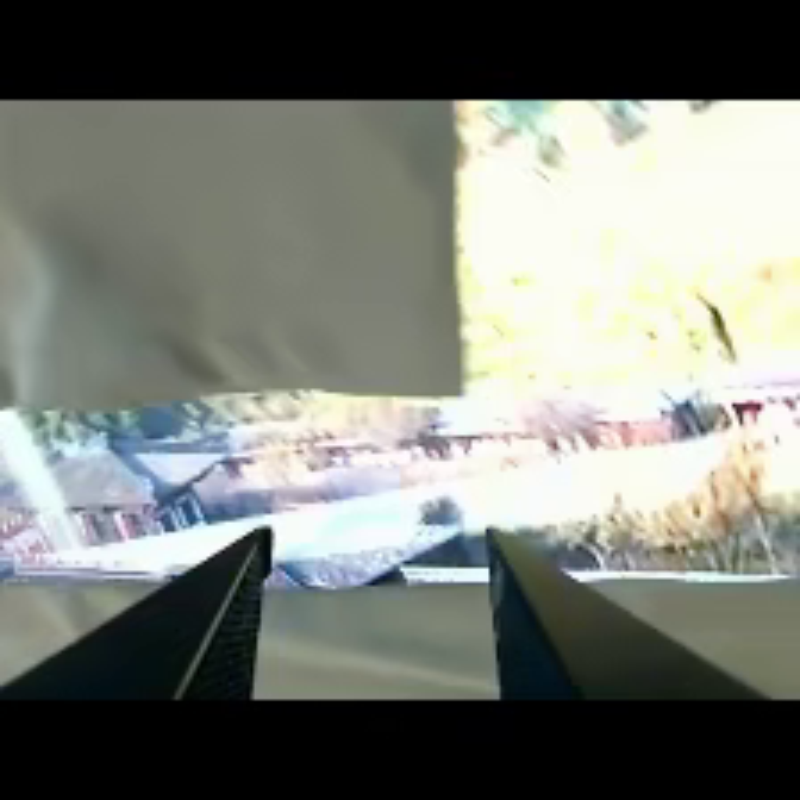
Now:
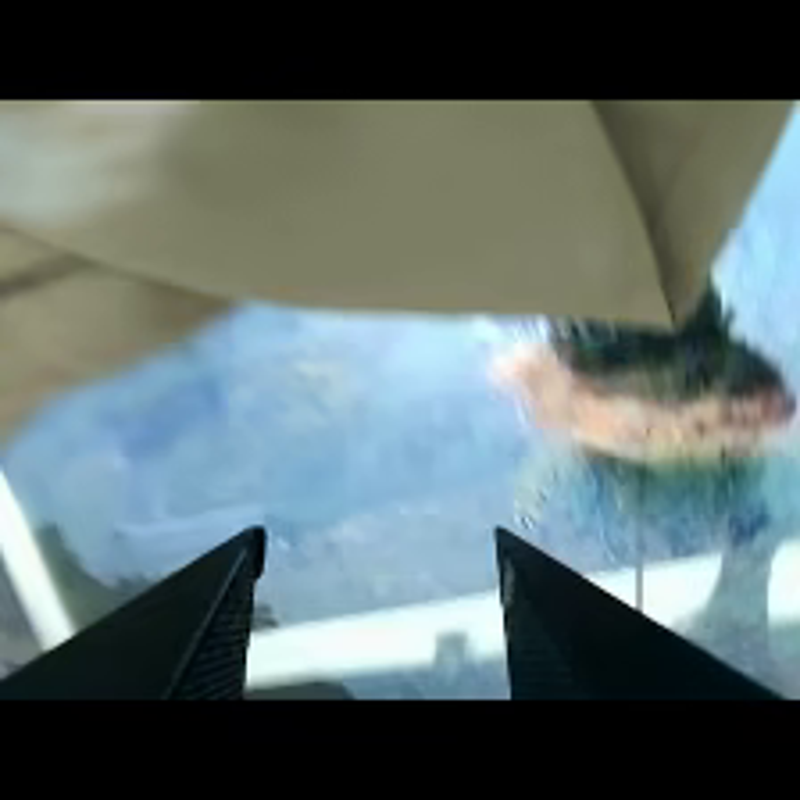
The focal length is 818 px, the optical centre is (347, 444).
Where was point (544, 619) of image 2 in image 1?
on the gripper
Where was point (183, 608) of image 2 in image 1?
on the gripper
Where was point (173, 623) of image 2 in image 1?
on the gripper
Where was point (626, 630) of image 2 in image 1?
on the gripper
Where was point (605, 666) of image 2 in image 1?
on the gripper
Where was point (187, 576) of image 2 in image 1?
on the gripper
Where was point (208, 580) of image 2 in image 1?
on the gripper
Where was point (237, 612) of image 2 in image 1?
on the gripper
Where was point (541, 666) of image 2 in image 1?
on the gripper
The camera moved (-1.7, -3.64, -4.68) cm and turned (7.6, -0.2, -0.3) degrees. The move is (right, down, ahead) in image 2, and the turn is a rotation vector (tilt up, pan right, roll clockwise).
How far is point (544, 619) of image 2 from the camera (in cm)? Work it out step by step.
In image 1: it moves with the camera, so can't triangulate
Estimated depth ≈ 13.2 cm
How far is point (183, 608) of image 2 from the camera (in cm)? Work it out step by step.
In image 1: it moves with the camera, so can't triangulate
Estimated depth ≈ 12.7 cm
